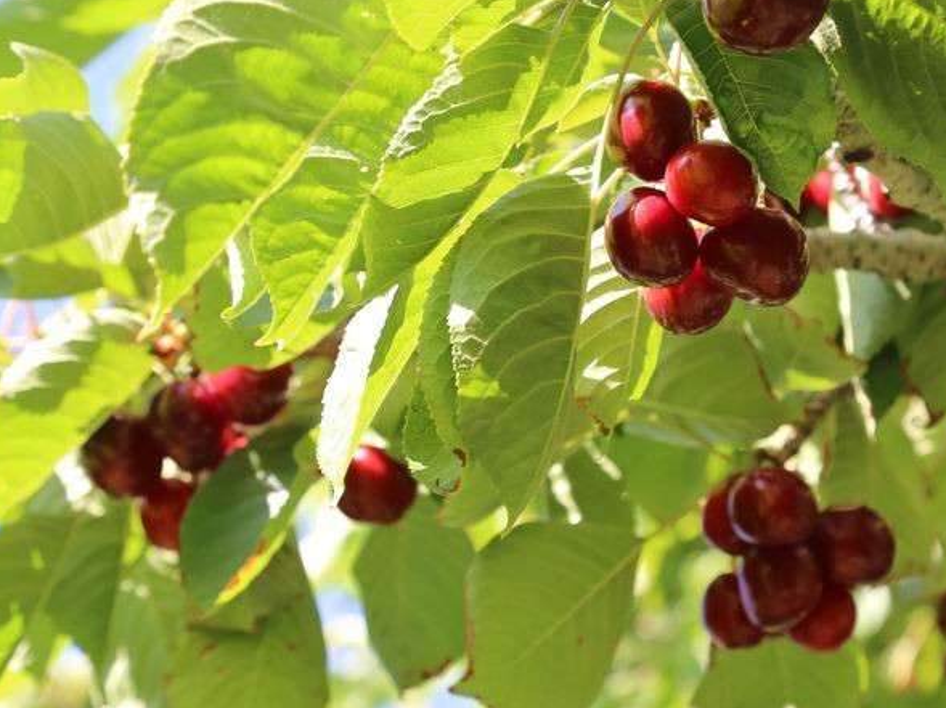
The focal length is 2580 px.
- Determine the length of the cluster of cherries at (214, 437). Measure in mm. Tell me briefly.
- Maybe 79 mm.
